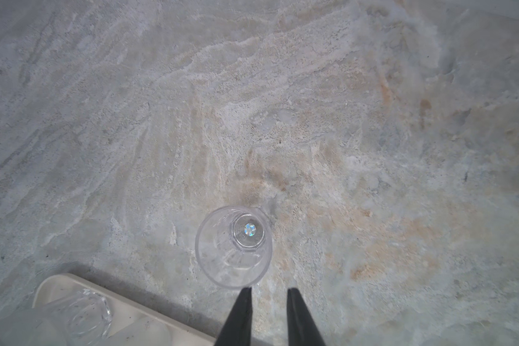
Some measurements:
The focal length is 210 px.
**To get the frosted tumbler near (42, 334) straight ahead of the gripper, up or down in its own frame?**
It's down.

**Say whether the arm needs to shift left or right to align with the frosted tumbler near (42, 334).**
Hmm, left.

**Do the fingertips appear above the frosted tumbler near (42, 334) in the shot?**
Yes.

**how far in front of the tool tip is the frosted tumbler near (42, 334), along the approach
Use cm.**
Still 4.7 centimeters.

